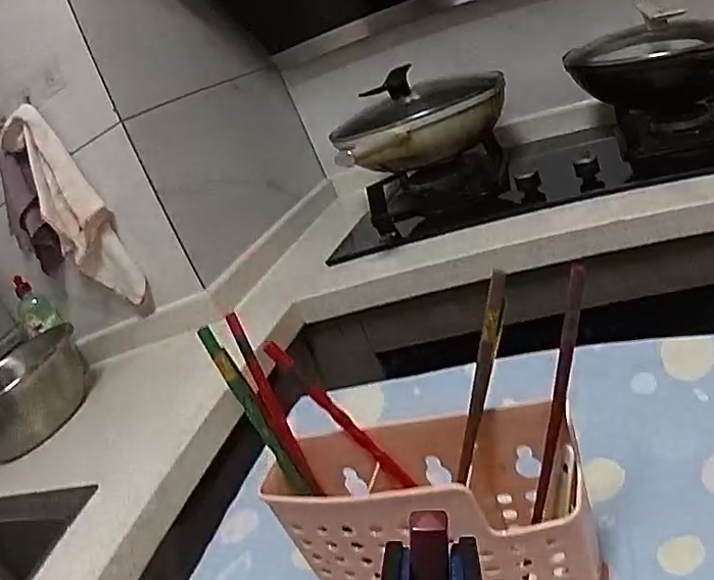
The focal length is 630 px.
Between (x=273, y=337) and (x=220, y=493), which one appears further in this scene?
(x=273, y=337)

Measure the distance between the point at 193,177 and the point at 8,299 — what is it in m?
0.47

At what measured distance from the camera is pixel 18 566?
76.3cm

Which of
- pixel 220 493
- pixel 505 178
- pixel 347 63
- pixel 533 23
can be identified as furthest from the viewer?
pixel 347 63

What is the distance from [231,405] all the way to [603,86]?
0.73 m

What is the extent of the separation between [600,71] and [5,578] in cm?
119.0

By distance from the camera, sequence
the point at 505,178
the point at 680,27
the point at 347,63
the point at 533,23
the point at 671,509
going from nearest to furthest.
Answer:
the point at 671,509 < the point at 680,27 < the point at 505,178 < the point at 533,23 < the point at 347,63

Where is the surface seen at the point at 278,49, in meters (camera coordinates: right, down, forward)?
(-0.178, -0.525, 1.302)

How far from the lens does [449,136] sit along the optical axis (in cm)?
99.5

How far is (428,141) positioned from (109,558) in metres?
0.75

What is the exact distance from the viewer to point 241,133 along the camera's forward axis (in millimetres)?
1198

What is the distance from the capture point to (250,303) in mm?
1011

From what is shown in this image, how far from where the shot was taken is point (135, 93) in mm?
936

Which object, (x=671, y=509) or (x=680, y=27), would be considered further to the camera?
(x=680, y=27)

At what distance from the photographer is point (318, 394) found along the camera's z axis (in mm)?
386

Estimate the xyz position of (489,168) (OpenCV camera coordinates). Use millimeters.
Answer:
(224, -215, 1074)

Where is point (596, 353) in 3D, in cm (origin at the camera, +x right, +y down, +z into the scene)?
(22.6, 5.6, 56.9)

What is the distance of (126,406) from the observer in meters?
0.85

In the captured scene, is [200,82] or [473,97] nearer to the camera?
[473,97]

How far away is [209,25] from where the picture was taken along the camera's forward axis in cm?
116.7

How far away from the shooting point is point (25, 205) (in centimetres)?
94.1

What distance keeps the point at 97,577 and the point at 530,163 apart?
3.057 ft

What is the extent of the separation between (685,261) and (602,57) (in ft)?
1.22
